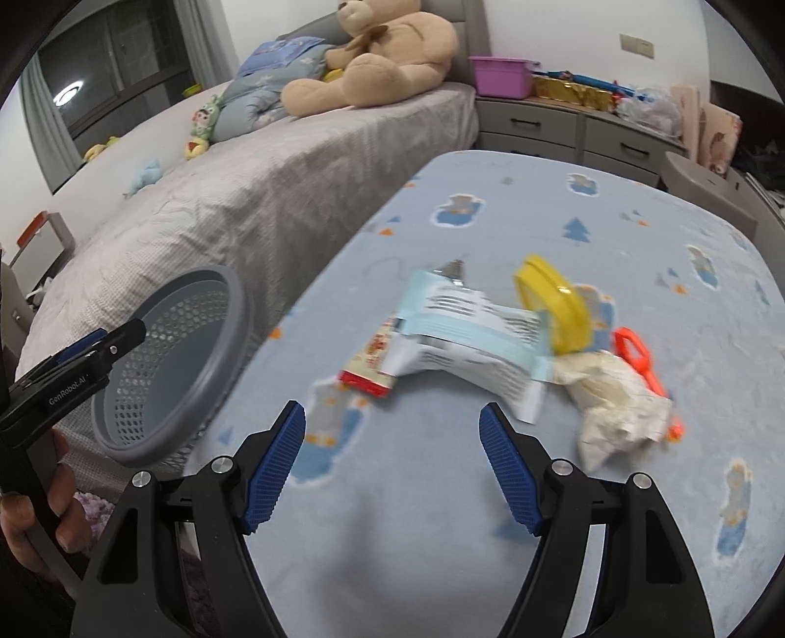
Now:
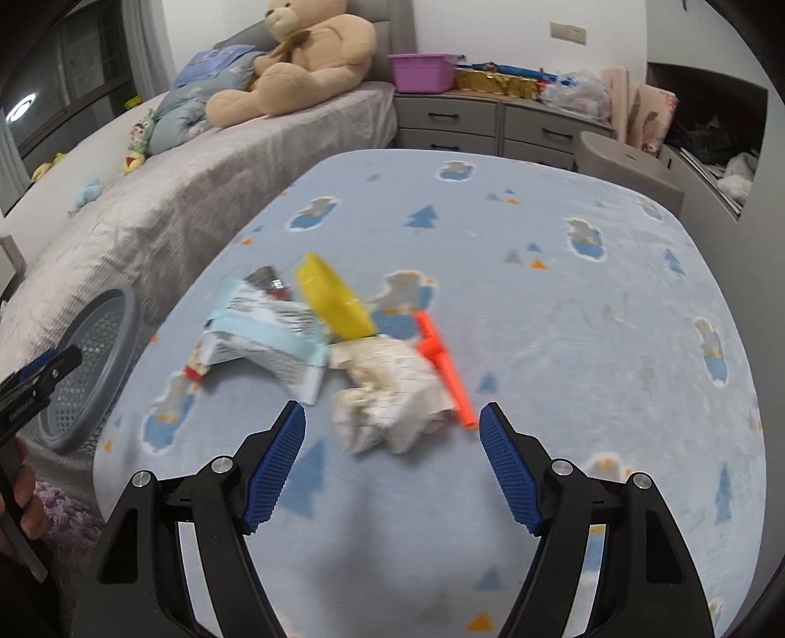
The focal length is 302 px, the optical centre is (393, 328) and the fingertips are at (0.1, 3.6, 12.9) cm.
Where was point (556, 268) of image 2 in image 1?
[692, 294]
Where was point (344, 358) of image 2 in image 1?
[578, 373]
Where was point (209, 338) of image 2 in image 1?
[400, 343]
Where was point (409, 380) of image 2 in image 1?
[641, 396]
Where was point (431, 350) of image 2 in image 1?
[641, 367]
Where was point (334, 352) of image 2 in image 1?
[557, 366]
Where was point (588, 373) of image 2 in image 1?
[725, 392]
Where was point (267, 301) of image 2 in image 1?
[488, 304]
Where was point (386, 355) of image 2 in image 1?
[614, 371]
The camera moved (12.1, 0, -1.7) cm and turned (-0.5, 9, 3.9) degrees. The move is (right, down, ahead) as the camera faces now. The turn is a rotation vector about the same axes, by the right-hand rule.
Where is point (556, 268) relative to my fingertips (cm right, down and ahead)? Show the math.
Match in image 1: (692, 294)
Lens distortion: too large to triangulate
Depth ≈ 26.5 cm
Right of the camera ≈ 16.3 cm
Down from the camera ≈ -6.0 cm
Offset = (right, down, depth) - fingertips = (16.3, -6.0, 26.5) - (0.1, 3.6, 12.9) = (16.2, -9.6, 13.6) cm
Between the fingers? no
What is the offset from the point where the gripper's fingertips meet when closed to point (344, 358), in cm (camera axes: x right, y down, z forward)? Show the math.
Match in image 1: (578, 373)
Lens distortion: too large to triangulate
Depth ≈ 19.6 cm
Right of the camera = (x - centre x) · depth / focal length = (344 - 393) · 19.6 / 302 = -3.2 cm
Down from the camera = (y - centre y) · depth / focal length = (358 - 328) · 19.6 / 302 = 1.9 cm
Offset = (right, down, depth) - fingertips = (-3.2, 1.9, 19.6) - (0.1, 3.6, 12.9) = (-3.3, -1.7, 6.7) cm
Between the fingers? no
